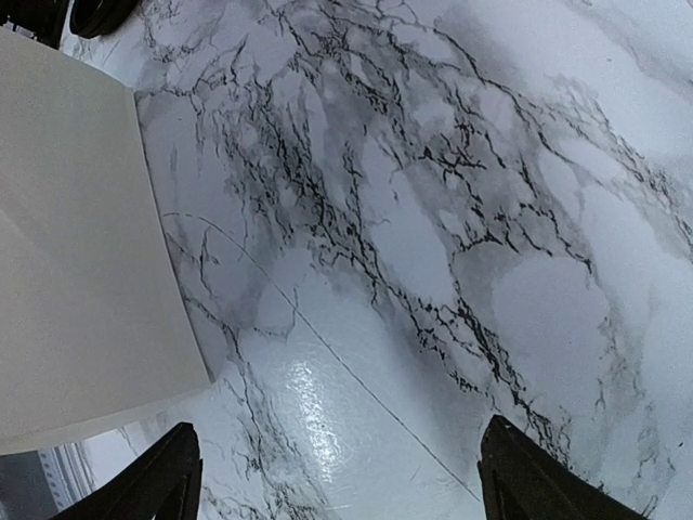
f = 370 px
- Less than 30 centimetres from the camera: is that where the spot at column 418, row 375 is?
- Yes
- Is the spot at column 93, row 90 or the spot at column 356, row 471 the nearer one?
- The spot at column 356, row 471
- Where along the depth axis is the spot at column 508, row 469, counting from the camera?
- 7.6 centimetres
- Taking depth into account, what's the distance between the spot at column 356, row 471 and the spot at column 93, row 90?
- 25.3 centimetres
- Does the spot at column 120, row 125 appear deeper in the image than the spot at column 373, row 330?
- Yes
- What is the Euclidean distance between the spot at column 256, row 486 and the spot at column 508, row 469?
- 13.5 centimetres
